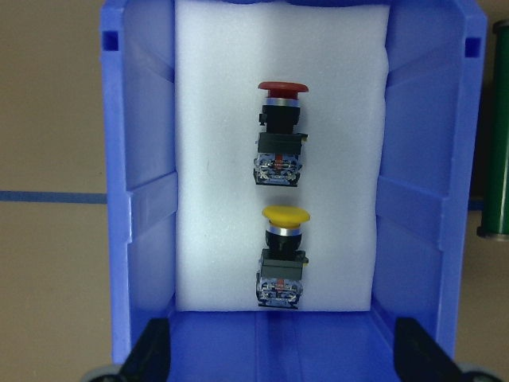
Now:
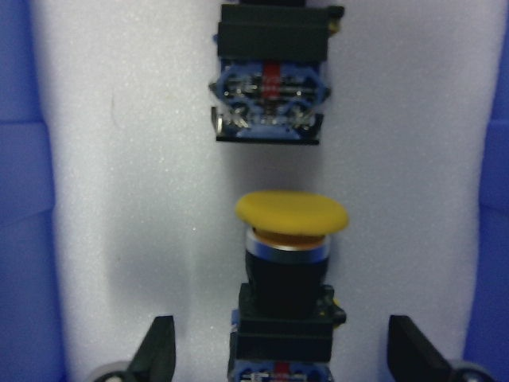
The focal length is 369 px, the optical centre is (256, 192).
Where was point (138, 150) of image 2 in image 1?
[217, 185]
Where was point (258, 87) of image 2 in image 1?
[273, 163]
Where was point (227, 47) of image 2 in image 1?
[261, 149]
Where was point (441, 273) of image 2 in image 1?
[359, 247]
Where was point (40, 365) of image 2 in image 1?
[170, 282]
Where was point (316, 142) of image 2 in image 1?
[296, 186]
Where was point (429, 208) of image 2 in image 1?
[351, 215]
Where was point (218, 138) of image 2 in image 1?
[256, 183]
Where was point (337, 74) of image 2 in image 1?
[308, 153]
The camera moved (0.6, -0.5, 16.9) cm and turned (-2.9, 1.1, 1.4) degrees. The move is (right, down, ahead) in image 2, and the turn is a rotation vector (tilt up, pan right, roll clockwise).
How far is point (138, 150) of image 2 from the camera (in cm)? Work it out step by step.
Match in image 1: (217, 185)
Lens distortion: small
Without the rotation = (217, 185) rotated by (2.9, -1.1, -1.4) degrees = (209, 167)
Shift in x = 209 − 138 = 71 px
Pixels from centre = 209 − 256 = -47 px
Depth = (focal length × move right − pixels from centre × move ahead) ÷ shift = (369 × 0.6 − (-47) × 16.9) ÷ 71 = (221.4 − (-794.3)) ÷ 71 = 1015.7 ÷ 71 = 14.3 cm
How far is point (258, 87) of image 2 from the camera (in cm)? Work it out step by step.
Match in image 1: (273, 163)
Lens distortion: small
Without the rotation = (273, 163) rotated by (2.9, -1.1, -1.4) degrees = (265, 144)
Shift in y = 144 − 87 = 57 px
Pixels from centre = 144 − 192 = -48 px
Depth = (focal length × move down − pixels from centre × move ahead) ÷ shift = (369 × (-0.5) − (-48) × 16.9) ÷ 57 = (-184.5 − (-811.2)) ÷ 57 = 626.7 ÷ 57 = 11.0 cm
